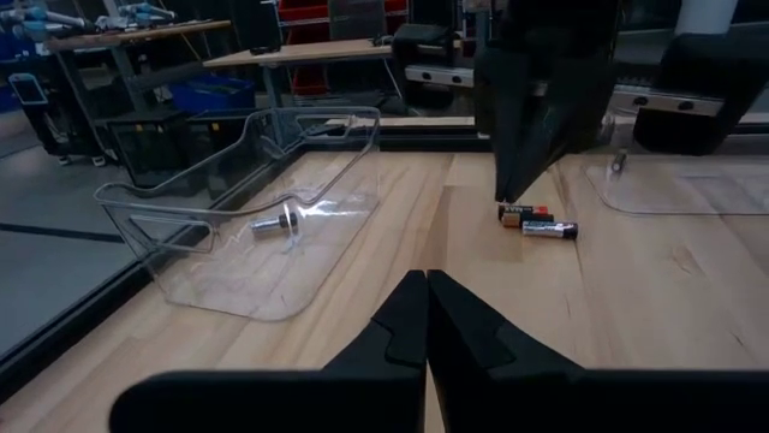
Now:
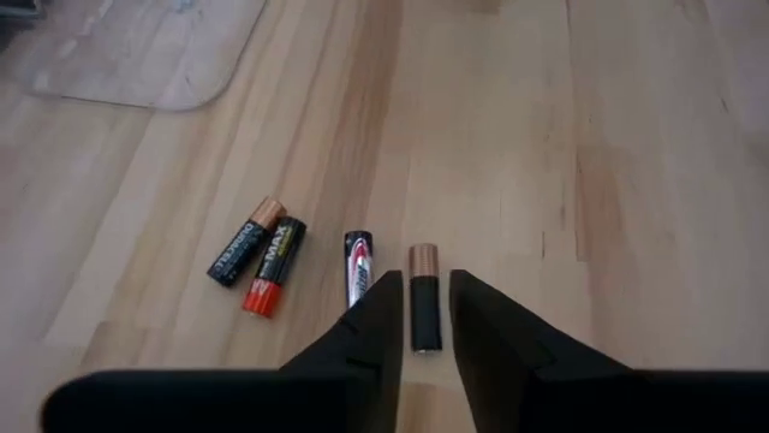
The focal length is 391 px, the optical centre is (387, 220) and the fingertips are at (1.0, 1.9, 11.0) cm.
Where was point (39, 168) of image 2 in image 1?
[155, 356]
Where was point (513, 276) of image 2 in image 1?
out of view
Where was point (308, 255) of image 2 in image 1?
out of view
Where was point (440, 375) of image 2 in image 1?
out of view
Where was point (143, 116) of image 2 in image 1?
[241, 323]
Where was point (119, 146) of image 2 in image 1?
[218, 343]
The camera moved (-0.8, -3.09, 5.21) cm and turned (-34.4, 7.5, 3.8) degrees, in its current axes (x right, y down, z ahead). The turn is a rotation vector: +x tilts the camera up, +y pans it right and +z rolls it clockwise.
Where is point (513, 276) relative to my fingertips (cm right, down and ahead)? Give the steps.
Same point in image 1: out of view, so can't triangulate
Depth ≈ 18.7 cm
Right of the camera = (x - centre x) * depth / focal length = (513 - 387) * 18.7 / 391 = 6.0 cm
Down from the camera = (y - centre y) * depth / focal length = (276 - 220) * 18.7 / 391 = 2.7 cm
Offset = (right, down, depth) - fingertips = (6.0, 2.7, 18.7) - (1.0, 1.9, 11.0) = (5.0, 0.8, 7.7) cm
Would the fingertips close on that exact spot? no
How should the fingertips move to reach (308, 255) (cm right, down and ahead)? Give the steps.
Same point in image 1: out of view, so can't triangulate
Depth ≈ 19.5 cm
Right of the camera = (x - centre x) * depth / focal length = (308 - 387) * 19.5 / 391 = -3.9 cm
Down from the camera = (y - centre y) * depth / focal length = (255 - 220) * 19.5 / 391 = 1.7 cm
Offset = (right, down, depth) - fingertips = (-3.9, 1.7, 19.5) - (1.0, 1.9, 11.0) = (-4.9, -0.2, 8.5) cm
Would the fingertips close on that exact spot? no
